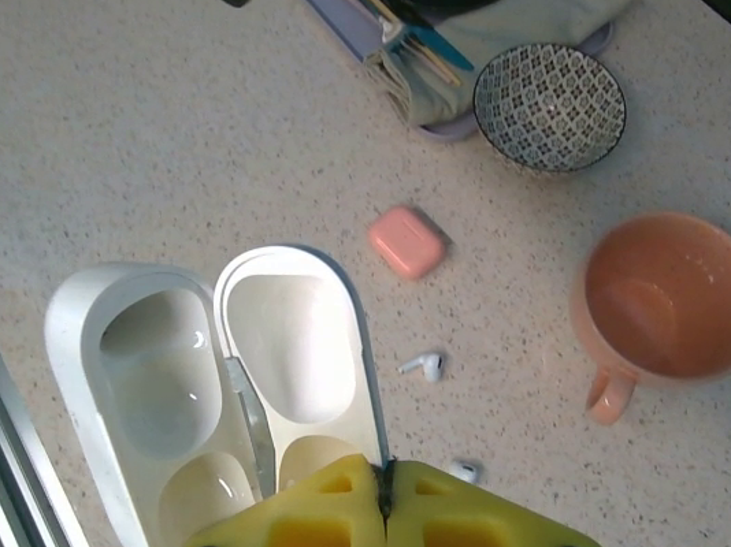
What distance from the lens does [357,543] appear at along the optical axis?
0.062 m

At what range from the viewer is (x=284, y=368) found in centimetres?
8.2

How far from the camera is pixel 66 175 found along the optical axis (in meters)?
0.483

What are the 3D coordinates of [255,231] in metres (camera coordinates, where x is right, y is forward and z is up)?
(-0.092, 0.452, 0.035)

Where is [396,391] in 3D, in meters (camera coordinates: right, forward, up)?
(0.023, 0.399, -0.089)

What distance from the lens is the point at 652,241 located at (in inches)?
14.74

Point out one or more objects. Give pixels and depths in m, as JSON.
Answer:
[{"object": "open white charging case", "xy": [214, 379], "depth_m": 0.086}]

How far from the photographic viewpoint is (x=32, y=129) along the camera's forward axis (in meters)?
0.503

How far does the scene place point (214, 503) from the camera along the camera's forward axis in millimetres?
91

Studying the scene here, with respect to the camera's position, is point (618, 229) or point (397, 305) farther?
point (397, 305)

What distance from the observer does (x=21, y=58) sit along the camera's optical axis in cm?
53.4

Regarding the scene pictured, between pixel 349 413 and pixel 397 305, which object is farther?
pixel 397 305

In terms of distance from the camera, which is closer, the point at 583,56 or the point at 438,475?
the point at 438,475

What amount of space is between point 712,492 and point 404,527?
399 millimetres

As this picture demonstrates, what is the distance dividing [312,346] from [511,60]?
417 millimetres

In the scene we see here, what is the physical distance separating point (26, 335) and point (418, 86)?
14.86 inches

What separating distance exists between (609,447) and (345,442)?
35.6 centimetres

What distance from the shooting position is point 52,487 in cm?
38.8
